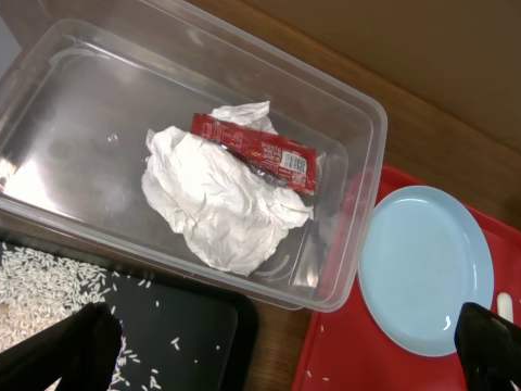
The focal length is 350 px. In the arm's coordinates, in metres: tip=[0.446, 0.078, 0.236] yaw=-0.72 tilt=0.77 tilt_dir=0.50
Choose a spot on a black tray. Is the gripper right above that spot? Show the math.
Black tray: at (204, 314)
Going straight down, the gripper lands at: (199, 298)
Gap right in the picture ≈ 0.005 m
Gap up in the picture ≈ -0.014 m
Picture right, in the arm's axes = (cos(yaw), sin(yaw)) = (cos(-0.72), sin(-0.72)) = (0.752, -0.659)
Picture up, in the arm's axes = (-sin(yaw), cos(yaw)) = (0.659, 0.752)
Move = gap right × picture right + gap up × picture up = 0.005 × (0.752, -0.659) + (-0.014) × (0.659, 0.752) = (-0.005, -0.014) m
Goal = tip + move = (0.446, 0.078) + (-0.005, -0.014) = (0.441, 0.064) m
Length of the move = √((-0.005)² + (-0.014)²) = 0.015 m
Lined up (within 0.02 m)? 0.015 < 0.02, so yes
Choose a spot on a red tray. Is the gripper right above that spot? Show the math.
Red tray: at (354, 360)
Going straight down, the gripper lands at: (199, 298)
Gap right in the picture ≈ 0.157 m
Gap up in the picture ≈ -0.059 m
Picture right, in the arm's axes = (cos(yaw), sin(yaw)) = (cos(-0.72), sin(-0.72)) = (0.752, -0.659)
Picture up, in the arm's axes = (-sin(yaw), cos(yaw)) = (0.659, 0.752)
Move = gap right × picture right + gap up × picture up = 0.157 × (0.752, -0.659) + (-0.059) × (0.659, 0.752) = (0.079, -0.148) m
Goal = tip + move = (0.446, 0.078) + (0.079, -0.148) = (0.525, -0.070) m
Length of the move = √(0.079² + (-0.148)²) = 0.168 m
Lined up (within 0.02 m)? 0.168 ≥ 0.02, so no
